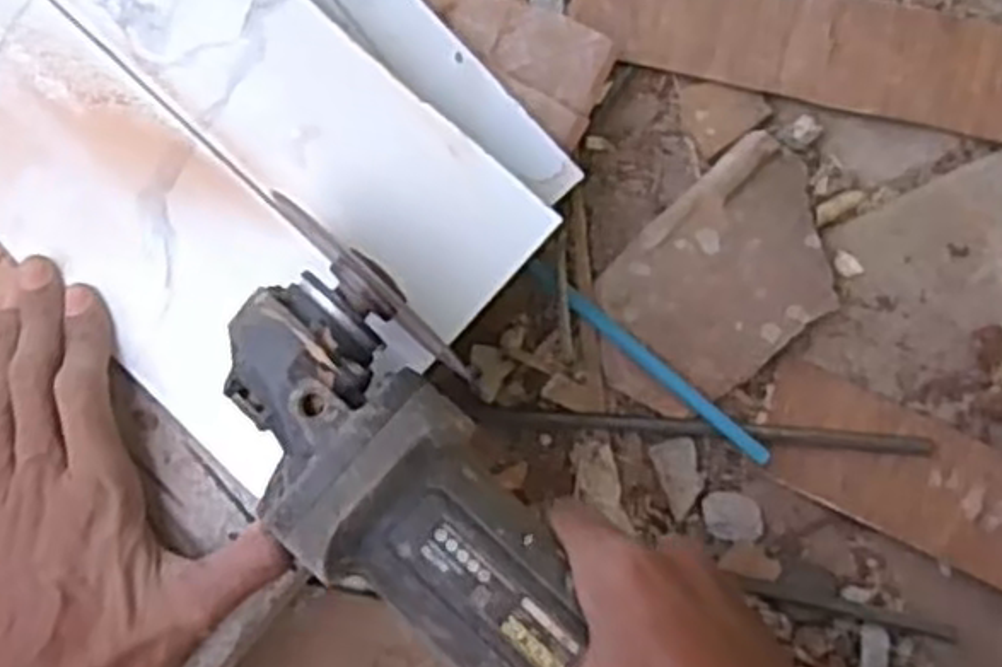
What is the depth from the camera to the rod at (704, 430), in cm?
55.6
